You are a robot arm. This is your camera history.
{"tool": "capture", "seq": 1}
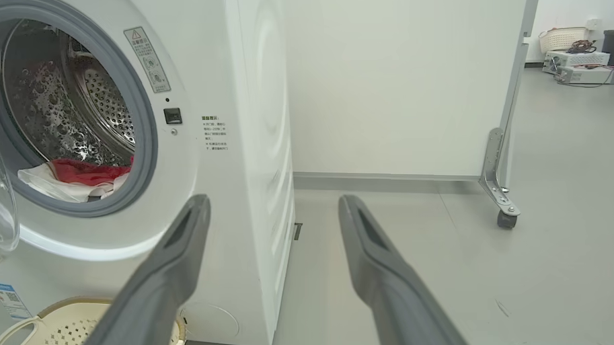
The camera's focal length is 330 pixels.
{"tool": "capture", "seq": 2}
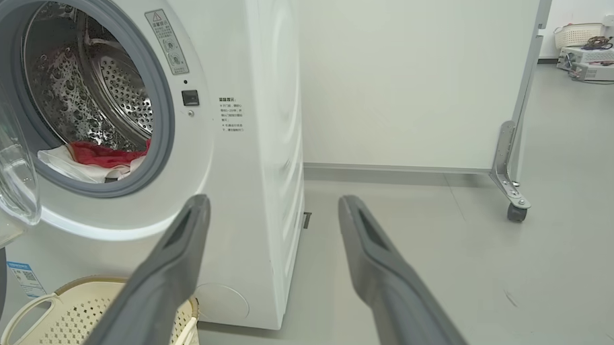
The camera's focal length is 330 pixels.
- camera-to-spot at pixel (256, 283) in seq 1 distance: 48 centimetres
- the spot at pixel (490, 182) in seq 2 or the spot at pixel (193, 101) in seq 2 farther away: The spot at pixel (490, 182) in seq 2
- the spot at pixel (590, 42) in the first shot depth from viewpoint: 262 centimetres
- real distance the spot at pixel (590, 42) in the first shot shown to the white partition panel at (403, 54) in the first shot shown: 256 centimetres
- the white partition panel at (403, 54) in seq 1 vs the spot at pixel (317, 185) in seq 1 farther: The spot at pixel (317, 185) in seq 1
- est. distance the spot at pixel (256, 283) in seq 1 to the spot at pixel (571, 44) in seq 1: 316 centimetres
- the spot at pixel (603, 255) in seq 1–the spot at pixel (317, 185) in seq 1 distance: 73 centimetres
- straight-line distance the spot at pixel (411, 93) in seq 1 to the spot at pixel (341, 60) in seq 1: 20 centimetres
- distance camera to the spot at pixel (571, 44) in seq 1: 269 centimetres
